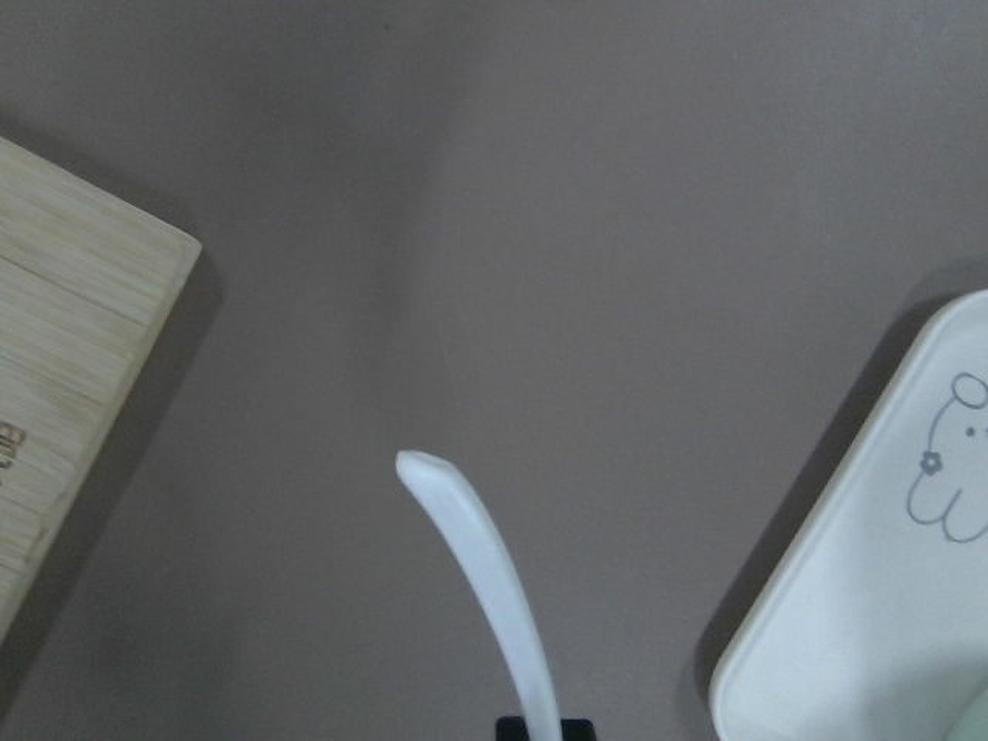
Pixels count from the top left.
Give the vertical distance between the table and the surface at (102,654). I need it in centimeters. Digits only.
0.0
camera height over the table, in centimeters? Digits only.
27.1
